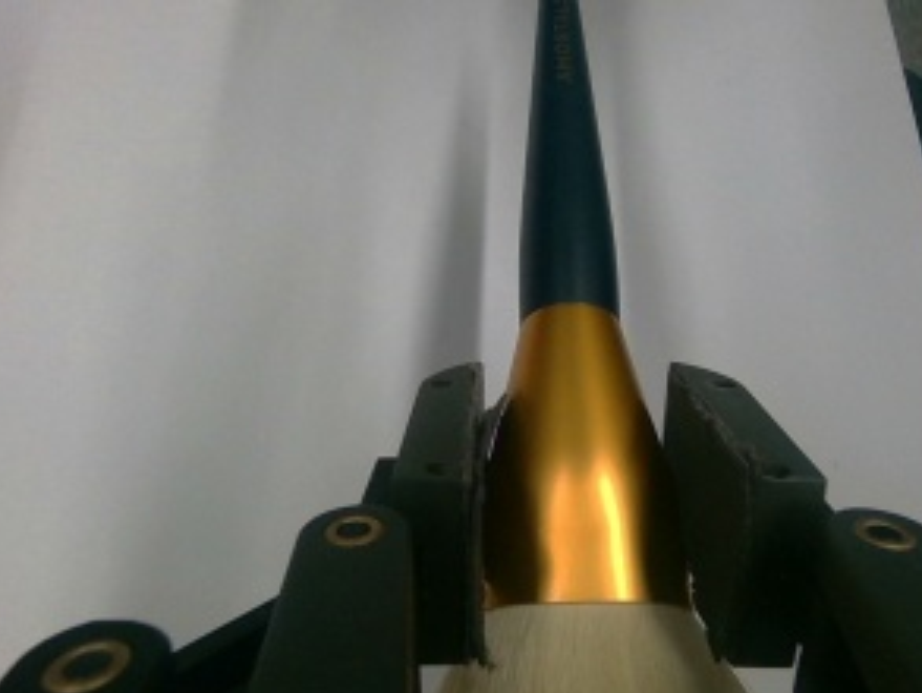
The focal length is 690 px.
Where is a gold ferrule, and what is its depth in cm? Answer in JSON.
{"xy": [583, 543], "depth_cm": 7.3}
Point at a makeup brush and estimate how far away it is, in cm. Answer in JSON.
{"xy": [602, 685], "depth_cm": 6.3}
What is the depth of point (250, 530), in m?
0.18
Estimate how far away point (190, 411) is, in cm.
19.0
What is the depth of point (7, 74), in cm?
22.6
